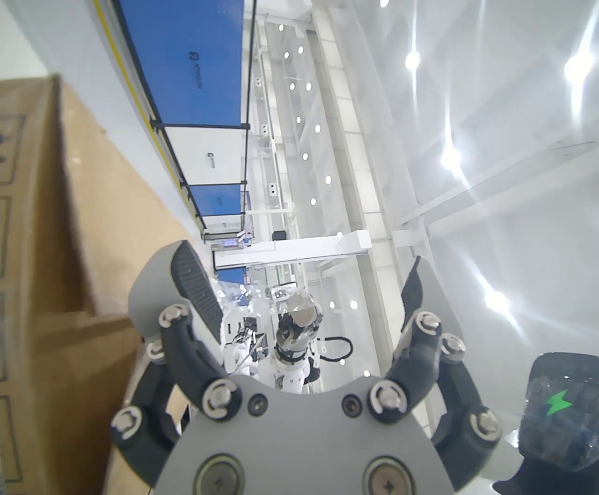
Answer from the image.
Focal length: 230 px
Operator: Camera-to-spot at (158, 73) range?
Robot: Around 201 centimeters.
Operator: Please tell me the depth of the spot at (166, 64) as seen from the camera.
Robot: Around 195 centimeters.
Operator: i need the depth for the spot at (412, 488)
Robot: Around 5 centimeters.
